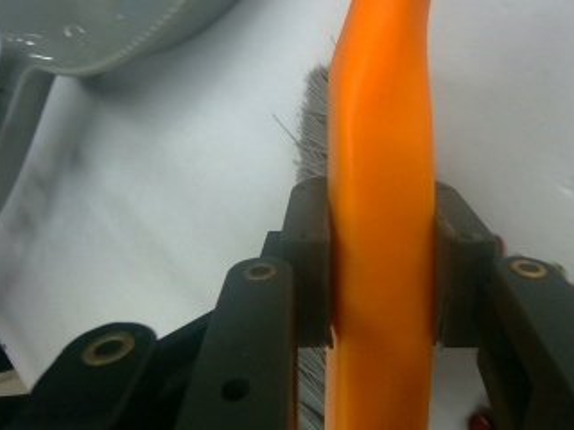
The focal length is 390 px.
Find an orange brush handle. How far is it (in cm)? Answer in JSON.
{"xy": [381, 119], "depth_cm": 6.9}
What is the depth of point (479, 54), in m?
0.121
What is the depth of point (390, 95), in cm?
6.9
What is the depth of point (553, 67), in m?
0.112
